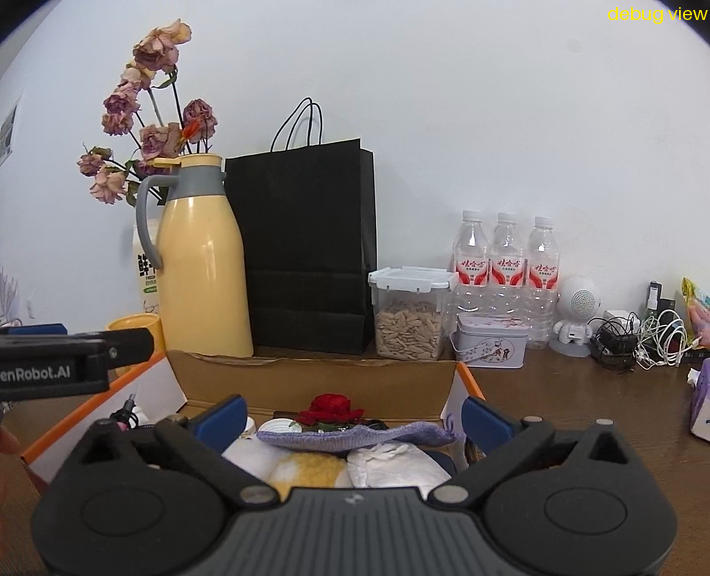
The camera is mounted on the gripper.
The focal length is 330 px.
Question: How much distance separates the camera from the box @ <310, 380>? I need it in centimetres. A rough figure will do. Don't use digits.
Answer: Thirty-three centimetres.

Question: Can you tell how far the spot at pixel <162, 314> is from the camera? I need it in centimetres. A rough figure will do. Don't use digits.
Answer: Forty-three centimetres.

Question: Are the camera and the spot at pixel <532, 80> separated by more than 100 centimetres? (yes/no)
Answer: No.

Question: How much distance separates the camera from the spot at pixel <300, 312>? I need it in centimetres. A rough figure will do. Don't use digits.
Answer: Fifty-three centimetres.

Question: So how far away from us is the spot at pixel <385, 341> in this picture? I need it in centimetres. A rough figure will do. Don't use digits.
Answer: Forty-nine centimetres.

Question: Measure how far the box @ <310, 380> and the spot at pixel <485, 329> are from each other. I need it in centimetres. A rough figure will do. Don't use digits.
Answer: Twenty-six centimetres.

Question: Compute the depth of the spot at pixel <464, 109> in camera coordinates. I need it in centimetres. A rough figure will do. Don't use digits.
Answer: Forty-seven centimetres.

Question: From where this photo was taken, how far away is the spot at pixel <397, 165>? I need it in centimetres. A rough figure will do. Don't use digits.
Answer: Fifty-three centimetres.

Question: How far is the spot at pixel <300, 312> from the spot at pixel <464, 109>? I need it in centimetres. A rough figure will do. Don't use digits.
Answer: Forty-six centimetres.

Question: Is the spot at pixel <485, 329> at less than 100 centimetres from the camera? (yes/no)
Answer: Yes.

